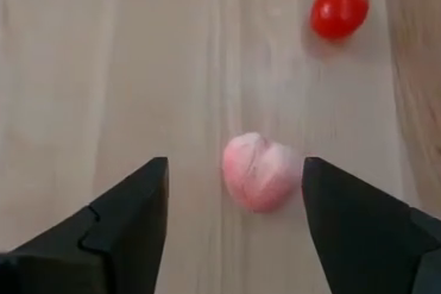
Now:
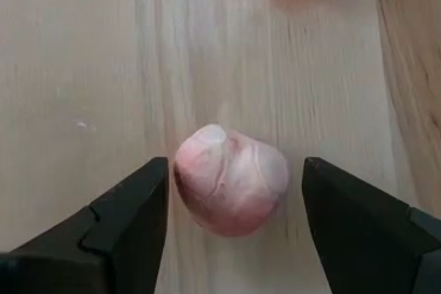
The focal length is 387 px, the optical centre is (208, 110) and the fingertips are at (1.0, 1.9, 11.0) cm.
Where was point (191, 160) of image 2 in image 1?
[234, 150]
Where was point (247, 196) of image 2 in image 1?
[272, 177]
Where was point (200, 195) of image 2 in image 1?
[237, 175]
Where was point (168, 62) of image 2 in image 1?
[226, 91]
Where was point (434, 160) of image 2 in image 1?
[439, 182]
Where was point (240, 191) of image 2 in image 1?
[267, 172]
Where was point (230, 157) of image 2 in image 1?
[260, 149]
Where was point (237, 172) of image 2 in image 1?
[265, 159]
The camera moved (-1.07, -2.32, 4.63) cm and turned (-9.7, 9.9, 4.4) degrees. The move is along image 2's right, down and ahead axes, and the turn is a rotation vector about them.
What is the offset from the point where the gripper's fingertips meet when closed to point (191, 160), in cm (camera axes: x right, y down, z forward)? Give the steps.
Match in image 1: (234, 150)
Lens distortion: small
Corrected for the turn = (234, 150) rotated by (9.7, -9.9, -4.4) degrees = (167, 85)
Shift in y = 85 - 160 = -75 px
Pixels from centre = 85 - 110 = -25 px
Depth = (focal length * move down - pixels from centre * move ahead) / shift = (387 * (-2.32) - (-25) * 4.63) / (-75) = (-897.84 - (-115.75)) / (-75) = -782.09 / (-75) = 10.4 cm
Right of the camera = (x - centre x) * depth / focal length = (191 - 208) * 10.4 / 387 = -0.5 cm
Down from the camera = (y - centre y) * depth / focal length = (160 - 110) * 10.4 / 387 = 1.3 cm
From the fingertips = (right, down, depth) - fingertips = (-0.5, 1.3, 10.4) - (1.0, 1.9, 11.0) = (-1.5, -0.6, -0.6) cm
Between the fingers? yes
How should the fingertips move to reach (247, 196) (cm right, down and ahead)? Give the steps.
Match in image 1: (272, 177)
Lens distortion: small
Corrected for the turn = (272, 177) rotated by (9.7, -9.9, -4.4) degrees = (206, 108)
Shift in y = 108 - 196 = -88 px
Pixels from centre = 108 - 110 = -2 px
Depth = (focal length * move down - pixels from centre * move ahead) / shift = (387 * (-2.32) - (-2) * 4.63) / (-88) = (-897.84 - (-9.26)) / (-88) = -888.58 / (-88) = 10.1 cm
Right of the camera = (x - centre x) * depth / focal length = (247 - 208) * 10.1 / 387 = 1.0 cm
Down from the camera = (y - centre y) * depth / focal length = (196 - 110) * 10.1 / 387 = 2.2 cm
From the fingertips = (right, down, depth) - fingertips = (1.0, 2.2, 10.1) - (1.0, 1.9, 11.0) = (0.0, 0.3, -0.9) cm
Between the fingers? yes
